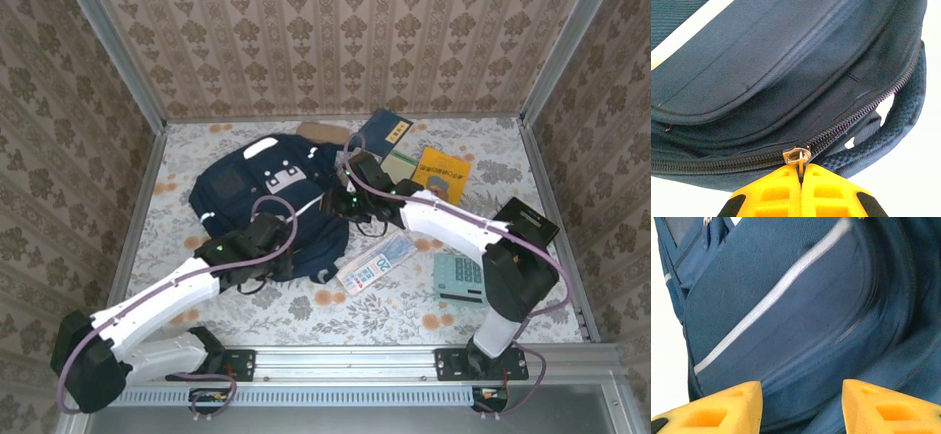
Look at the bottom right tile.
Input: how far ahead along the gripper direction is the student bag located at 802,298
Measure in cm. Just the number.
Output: 10.4
